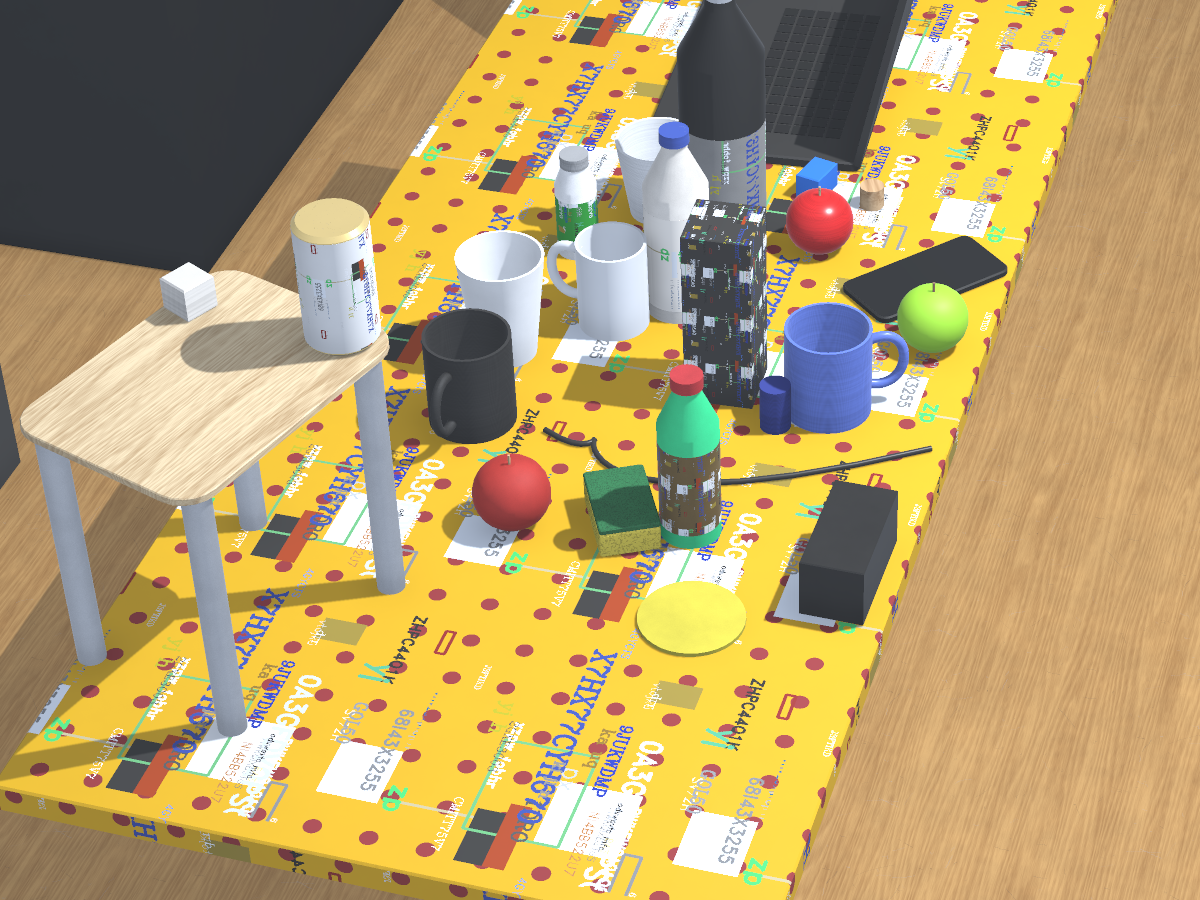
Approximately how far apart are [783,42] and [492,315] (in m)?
0.705

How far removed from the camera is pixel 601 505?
2764mm

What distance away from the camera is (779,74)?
11.074 ft

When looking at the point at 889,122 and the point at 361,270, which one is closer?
the point at 361,270

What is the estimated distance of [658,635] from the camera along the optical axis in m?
2.665

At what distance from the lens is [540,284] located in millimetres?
2947

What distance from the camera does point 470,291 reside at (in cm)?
293.1

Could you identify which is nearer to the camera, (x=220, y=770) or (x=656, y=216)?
(x=220, y=770)

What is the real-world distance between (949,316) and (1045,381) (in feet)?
3.999

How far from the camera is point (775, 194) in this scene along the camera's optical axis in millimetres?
3211

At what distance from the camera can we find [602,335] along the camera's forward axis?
3.014 metres

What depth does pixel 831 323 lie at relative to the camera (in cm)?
290.4

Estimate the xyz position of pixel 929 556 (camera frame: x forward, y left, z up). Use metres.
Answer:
(3.850, -0.421, -0.136)

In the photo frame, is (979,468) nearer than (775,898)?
No

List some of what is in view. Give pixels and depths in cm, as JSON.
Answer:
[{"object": "can", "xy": [336, 276], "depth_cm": 250.1}]

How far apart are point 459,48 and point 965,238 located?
191.4 centimetres

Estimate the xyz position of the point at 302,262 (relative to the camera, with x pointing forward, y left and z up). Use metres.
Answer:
(2.504, 0.247, 0.156)

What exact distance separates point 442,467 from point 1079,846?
3.292 ft
